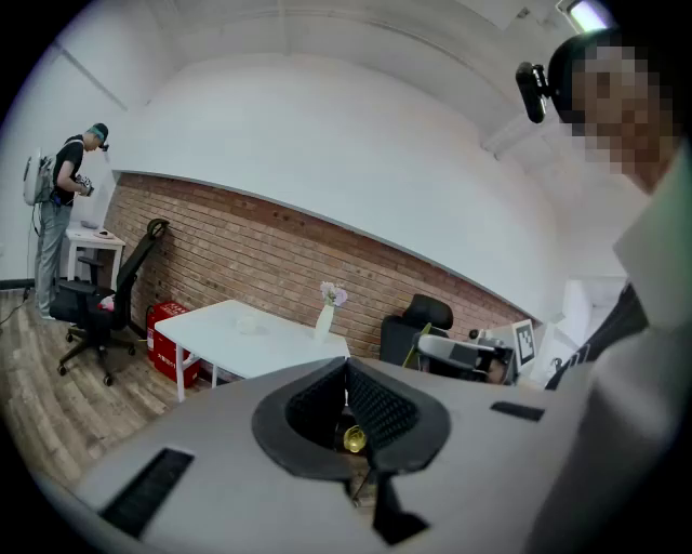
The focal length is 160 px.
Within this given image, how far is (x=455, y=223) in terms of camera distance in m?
1.000

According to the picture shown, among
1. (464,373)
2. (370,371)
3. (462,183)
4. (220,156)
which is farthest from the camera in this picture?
(462,183)

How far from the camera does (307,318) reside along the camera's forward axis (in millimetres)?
1044

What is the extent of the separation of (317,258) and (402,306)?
0.689 m

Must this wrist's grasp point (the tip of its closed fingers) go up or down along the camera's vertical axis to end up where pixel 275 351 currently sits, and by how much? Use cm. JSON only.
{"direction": "down", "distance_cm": 25.8}

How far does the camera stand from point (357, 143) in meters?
0.897

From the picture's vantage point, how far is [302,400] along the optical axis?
0.220 ft

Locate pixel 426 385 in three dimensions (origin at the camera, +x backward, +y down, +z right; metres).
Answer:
(-0.066, 0.053, 0.039)

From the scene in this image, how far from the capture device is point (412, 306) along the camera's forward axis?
943 millimetres

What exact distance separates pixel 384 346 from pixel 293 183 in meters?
1.109

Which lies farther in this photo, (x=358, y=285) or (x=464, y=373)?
(x=358, y=285)

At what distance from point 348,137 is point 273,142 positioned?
0.500m

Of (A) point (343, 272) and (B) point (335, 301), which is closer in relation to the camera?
(B) point (335, 301)

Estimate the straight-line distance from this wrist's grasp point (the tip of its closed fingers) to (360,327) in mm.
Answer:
1029

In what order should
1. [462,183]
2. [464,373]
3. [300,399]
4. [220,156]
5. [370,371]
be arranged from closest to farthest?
[300,399]
[370,371]
[464,373]
[220,156]
[462,183]

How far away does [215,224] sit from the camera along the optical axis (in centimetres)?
94.9

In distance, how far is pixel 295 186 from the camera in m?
0.872

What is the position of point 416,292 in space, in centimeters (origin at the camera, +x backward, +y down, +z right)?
(-114.1, 11.5, 52.0)

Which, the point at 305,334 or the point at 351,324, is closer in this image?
the point at 305,334

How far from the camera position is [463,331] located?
1219 mm

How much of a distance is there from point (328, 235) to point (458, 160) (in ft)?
3.935

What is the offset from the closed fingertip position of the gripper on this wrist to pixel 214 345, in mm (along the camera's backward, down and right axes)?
(-358, 193, -479)

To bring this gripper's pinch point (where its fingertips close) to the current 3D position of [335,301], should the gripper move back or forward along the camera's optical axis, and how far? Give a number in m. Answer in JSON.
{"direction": "forward", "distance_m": 0.706}

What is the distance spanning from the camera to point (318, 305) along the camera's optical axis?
1.052 meters

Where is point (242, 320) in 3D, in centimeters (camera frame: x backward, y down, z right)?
(-63.9, 19.4, -45.5)

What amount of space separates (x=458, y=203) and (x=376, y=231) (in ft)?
2.272

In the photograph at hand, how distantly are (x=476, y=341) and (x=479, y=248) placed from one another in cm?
121.6
